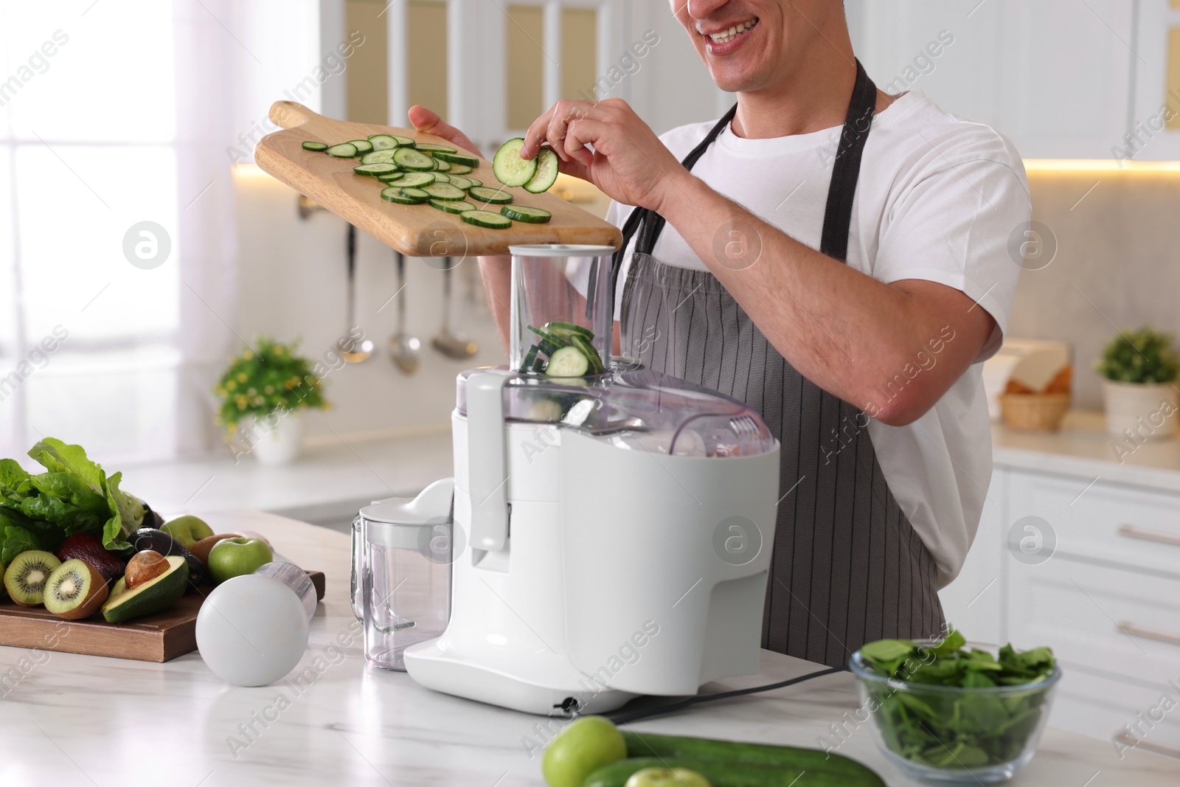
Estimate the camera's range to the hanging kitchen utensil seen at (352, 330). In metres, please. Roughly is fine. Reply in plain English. In camera coordinates, the hanging kitchen utensil seen at (352, 330) has a depth of 3.3 m.
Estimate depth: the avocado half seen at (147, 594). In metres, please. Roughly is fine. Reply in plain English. Measured from the camera, the avocado half seen at (147, 594) is 1.7 m away.
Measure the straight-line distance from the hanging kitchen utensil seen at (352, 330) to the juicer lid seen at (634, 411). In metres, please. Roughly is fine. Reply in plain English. From the hanging kitchen utensil seen at (352, 330) to the juicer lid seen at (634, 411) it is 1.9 m.
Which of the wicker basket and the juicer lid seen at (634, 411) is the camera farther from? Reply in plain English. Of the wicker basket and the juicer lid seen at (634, 411), the camera is farther from the wicker basket.
